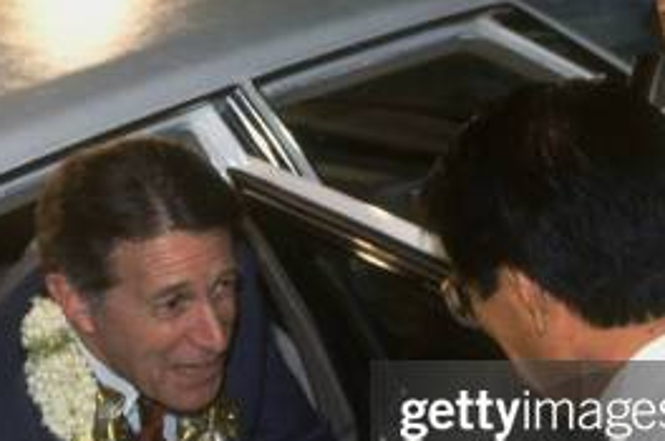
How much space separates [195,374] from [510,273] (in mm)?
960

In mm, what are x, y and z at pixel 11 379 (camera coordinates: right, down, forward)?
(-574, 284, 2933)

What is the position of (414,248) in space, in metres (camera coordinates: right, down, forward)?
(0.13, 0.04, 2.65)

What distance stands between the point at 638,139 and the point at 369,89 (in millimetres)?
2047

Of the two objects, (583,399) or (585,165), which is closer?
(585,165)

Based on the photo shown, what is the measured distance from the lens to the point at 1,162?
2.79 m

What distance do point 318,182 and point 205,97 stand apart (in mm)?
327

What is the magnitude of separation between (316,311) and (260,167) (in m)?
0.38

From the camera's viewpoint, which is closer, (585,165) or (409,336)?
(585,165)

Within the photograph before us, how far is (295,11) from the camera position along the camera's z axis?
11.3 ft

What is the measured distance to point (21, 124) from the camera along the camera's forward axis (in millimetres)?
2874

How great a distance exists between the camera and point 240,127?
3108 millimetres

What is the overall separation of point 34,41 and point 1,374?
2.27 feet

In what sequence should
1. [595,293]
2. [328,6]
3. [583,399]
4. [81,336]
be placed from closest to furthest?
1. [595,293]
2. [583,399]
3. [81,336]
4. [328,6]

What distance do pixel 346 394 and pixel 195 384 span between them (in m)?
0.51

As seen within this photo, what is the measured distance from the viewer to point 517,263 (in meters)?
2.05

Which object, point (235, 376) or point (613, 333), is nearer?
point (613, 333)

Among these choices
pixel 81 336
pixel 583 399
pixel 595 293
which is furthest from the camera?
pixel 81 336

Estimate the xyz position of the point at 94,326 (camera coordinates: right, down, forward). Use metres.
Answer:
(-0.42, 0.19, 2.91)

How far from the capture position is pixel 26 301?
3.04 meters

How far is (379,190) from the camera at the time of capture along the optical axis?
3.86 meters

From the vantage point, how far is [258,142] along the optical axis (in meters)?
3.10

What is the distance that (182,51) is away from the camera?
10.4 ft
